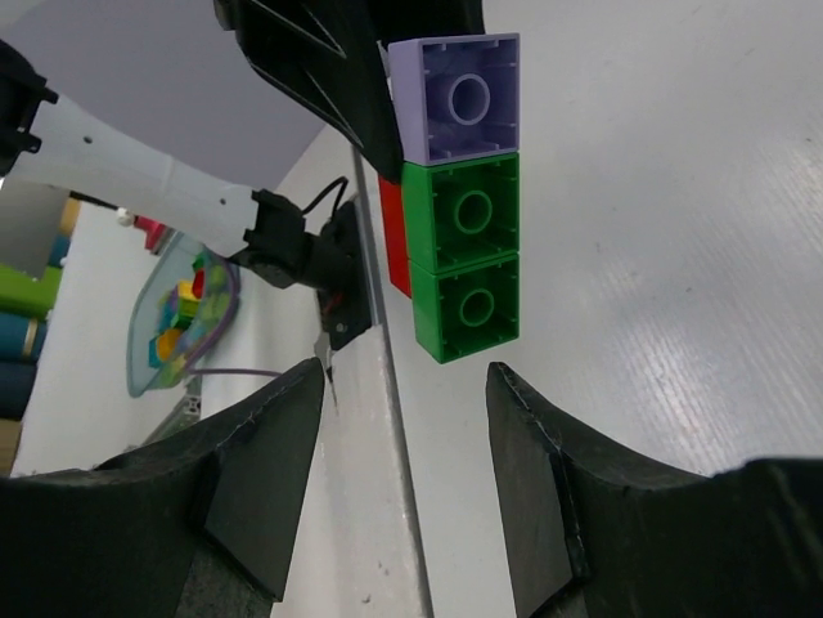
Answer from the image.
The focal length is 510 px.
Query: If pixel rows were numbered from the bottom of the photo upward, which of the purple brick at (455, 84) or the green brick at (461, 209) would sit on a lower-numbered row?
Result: the green brick
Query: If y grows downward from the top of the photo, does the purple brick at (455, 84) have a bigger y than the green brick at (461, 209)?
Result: no
